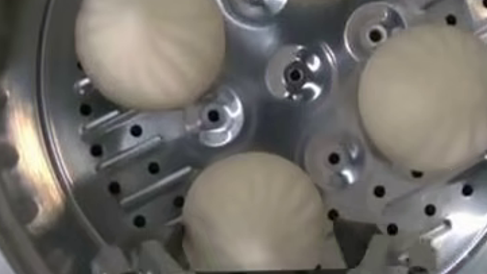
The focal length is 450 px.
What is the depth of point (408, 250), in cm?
18.3
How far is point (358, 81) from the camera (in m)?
0.248
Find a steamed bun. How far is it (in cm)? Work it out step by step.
Position in the image: (147, 34)
Edges: (76, 35), (224, 35)
Apparent size = 224 - 76 = 148 px
True size ≈ 7.3 cm
Depth = focal length · true size / apparent size = 450 · 7.3 / 148 = 22.2 cm
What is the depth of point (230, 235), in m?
0.229
